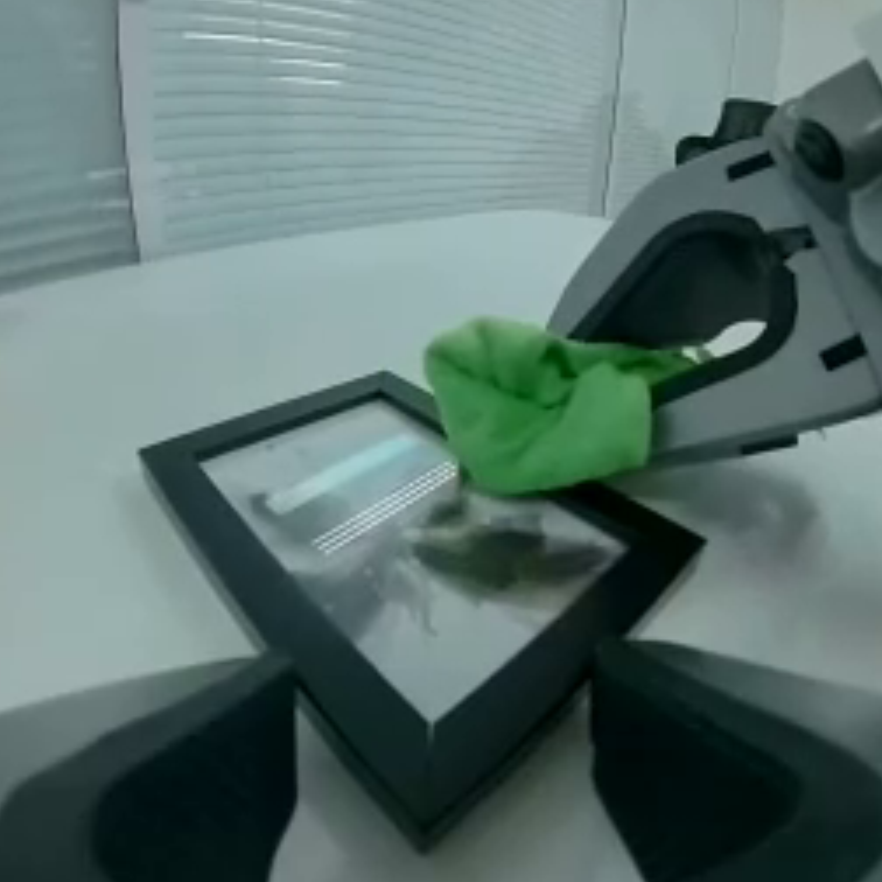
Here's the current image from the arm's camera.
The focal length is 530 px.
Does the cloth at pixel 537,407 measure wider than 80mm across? no
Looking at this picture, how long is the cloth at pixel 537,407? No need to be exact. 0.07m
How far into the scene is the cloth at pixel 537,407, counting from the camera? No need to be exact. 0.16m
